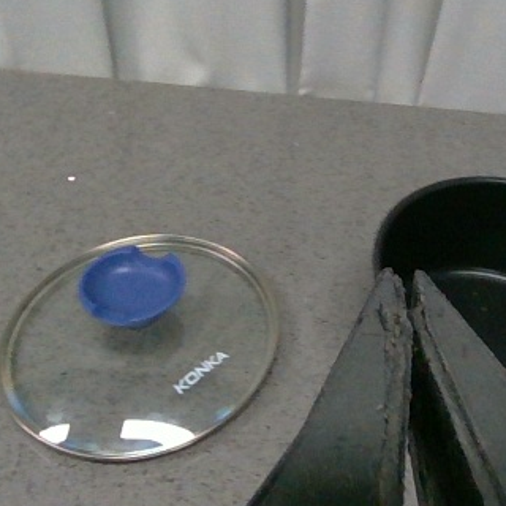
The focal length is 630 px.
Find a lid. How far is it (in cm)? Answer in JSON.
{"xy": [141, 343], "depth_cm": 39.9}
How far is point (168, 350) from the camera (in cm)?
39.8
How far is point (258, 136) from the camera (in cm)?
60.1
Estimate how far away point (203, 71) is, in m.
0.66
